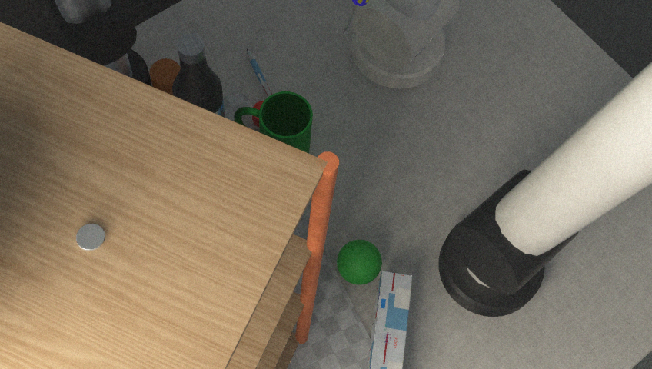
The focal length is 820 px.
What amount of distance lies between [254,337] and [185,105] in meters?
0.211

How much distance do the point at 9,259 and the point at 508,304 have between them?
661 mm

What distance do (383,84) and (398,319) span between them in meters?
0.355

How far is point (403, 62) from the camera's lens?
1.111 m

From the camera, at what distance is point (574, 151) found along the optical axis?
717 mm

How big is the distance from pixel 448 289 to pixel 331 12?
17.92 inches

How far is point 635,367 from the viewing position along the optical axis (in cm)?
157.2

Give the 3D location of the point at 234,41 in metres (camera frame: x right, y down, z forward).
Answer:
(-0.132, -0.207, 1.195)

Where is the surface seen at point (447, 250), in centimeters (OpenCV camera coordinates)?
(15.5, 8.3, 104.3)

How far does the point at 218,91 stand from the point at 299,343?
1.062 feet

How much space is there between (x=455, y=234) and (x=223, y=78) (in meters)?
0.422

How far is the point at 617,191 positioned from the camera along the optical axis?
70.0 centimetres

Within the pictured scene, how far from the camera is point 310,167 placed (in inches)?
22.31

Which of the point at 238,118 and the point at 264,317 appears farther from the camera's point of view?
the point at 238,118

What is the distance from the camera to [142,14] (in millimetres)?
1474

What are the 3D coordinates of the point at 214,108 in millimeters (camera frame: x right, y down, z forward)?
(-136, -92, 1000)

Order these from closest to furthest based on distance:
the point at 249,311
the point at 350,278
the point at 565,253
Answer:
the point at 249,311 < the point at 350,278 < the point at 565,253

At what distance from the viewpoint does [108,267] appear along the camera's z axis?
0.528 m

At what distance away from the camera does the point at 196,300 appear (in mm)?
522

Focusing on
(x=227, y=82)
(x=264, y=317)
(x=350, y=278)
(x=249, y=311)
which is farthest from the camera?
(x=227, y=82)

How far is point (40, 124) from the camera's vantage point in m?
0.567
